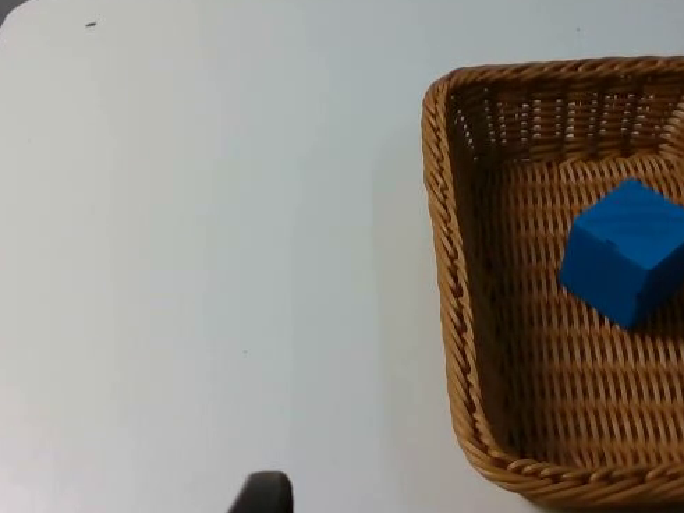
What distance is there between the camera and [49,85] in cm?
69.4

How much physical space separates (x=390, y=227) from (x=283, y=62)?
211 millimetres

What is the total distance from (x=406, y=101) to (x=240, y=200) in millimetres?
156

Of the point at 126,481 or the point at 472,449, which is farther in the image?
the point at 126,481

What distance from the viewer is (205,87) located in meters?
0.68

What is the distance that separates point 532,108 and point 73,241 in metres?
0.32

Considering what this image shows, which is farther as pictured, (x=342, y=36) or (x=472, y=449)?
(x=342, y=36)

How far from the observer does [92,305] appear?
1.733ft

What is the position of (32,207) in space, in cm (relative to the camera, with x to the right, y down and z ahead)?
(-21.4, -3.4, 59.5)

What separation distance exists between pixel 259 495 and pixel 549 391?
375 millimetres

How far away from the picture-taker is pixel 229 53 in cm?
71.1

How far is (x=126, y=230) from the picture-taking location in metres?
0.57

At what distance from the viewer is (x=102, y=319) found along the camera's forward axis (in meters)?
0.52

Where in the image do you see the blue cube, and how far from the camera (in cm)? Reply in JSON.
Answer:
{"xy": [630, 250], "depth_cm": 44.7}

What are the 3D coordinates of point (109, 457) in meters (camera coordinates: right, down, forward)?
(-0.124, 0.107, 0.453)

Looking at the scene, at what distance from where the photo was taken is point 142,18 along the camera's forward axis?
2.480ft

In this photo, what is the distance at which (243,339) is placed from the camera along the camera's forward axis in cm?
50.3

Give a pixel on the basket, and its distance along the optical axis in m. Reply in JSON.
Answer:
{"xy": [447, 241], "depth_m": 0.458}

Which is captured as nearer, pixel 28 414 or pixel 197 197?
pixel 28 414
